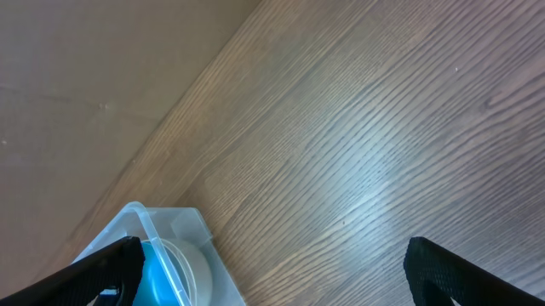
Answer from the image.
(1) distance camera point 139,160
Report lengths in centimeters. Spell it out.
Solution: sixty-two centimetres
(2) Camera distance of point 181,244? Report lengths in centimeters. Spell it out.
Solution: forty-four centimetres
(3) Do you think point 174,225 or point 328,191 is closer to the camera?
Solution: point 328,191
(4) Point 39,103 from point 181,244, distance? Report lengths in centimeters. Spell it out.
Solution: thirty centimetres
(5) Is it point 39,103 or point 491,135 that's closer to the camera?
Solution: point 491,135
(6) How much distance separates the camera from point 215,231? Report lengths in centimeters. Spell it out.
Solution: fifty-one centimetres
